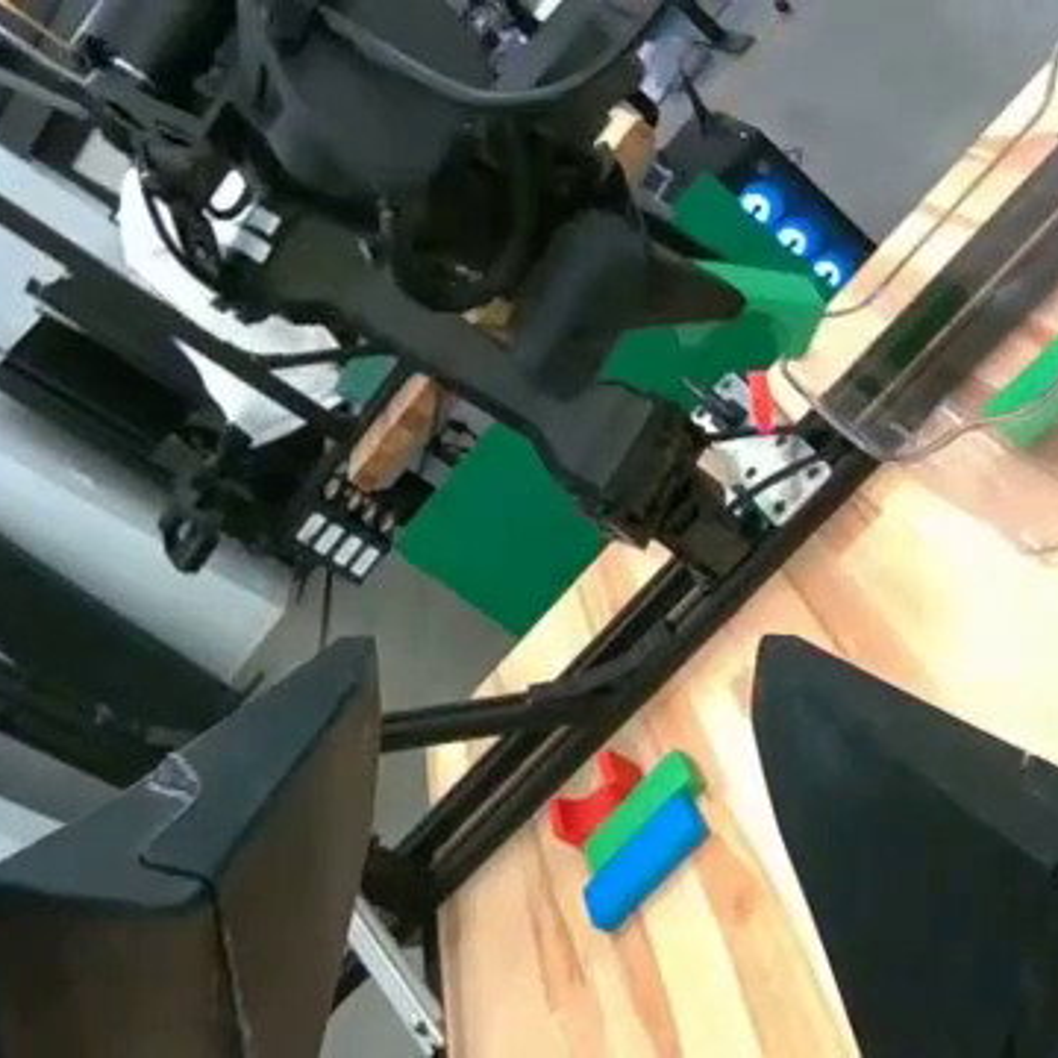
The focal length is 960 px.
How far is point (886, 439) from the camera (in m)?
0.59
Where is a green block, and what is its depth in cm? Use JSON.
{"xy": [674, 777], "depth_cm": 57.5}
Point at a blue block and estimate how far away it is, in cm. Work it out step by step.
Position in the image: (650, 856)
Edge pixels: (591, 916), (699, 808)
Apparent size = sqrt((699 - 591)^2 + (916 - 808)^2) = 153 px
Physical size ≈ 9.3 cm
Distance from the camera = focal length * physical size / apparent size = 960 * 9.3 / 153 = 58.4 cm
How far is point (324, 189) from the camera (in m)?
0.32
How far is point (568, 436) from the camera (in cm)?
58.1
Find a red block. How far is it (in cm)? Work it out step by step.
Position in the image: (577, 812)
Edge pixels: (556, 836), (625, 759)
Apparent size = sqrt((625 - 556)^2 + (836 - 759)^2) = 103 px
Physical size ≈ 6.8 cm
Distance from the camera = focal length * physical size / apparent size = 960 * 6.8 / 103 = 63.4 cm
